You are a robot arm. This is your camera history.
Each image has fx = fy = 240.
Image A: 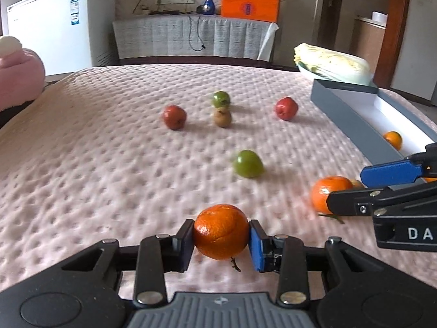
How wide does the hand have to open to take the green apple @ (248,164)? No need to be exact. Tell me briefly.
Somewhere near 3 cm.

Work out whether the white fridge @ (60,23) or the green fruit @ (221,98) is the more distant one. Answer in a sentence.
The white fridge is the more distant one.

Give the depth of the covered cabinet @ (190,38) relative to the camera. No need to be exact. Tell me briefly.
160 cm, roughly.

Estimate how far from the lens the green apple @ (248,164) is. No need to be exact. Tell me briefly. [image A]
Approximately 23 cm.

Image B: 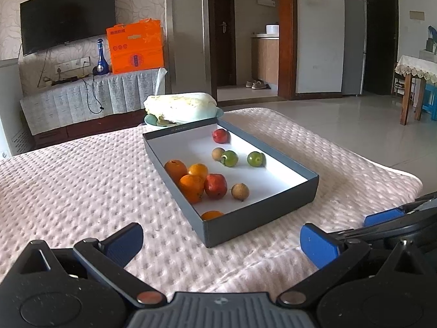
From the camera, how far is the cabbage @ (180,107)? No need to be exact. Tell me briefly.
Close to 58 cm.

